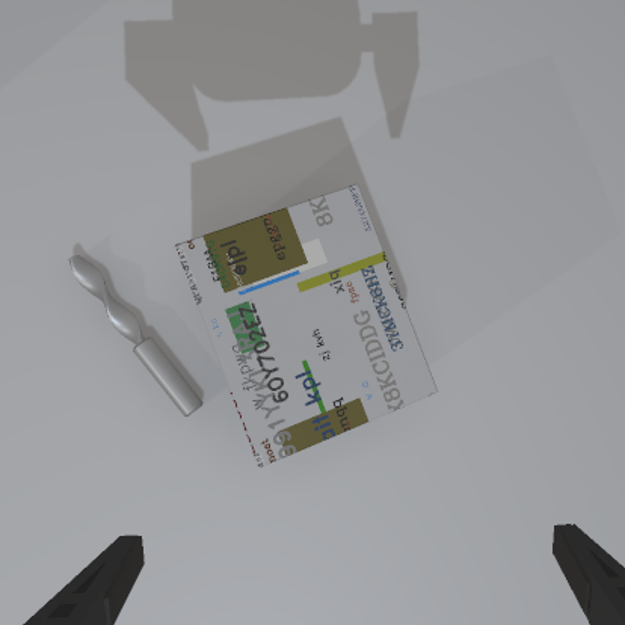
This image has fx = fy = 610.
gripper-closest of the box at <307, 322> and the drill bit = The box.
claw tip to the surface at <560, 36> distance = 0.389 m.
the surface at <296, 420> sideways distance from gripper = Left by 0.025 m.
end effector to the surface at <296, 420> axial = 0.137 m.
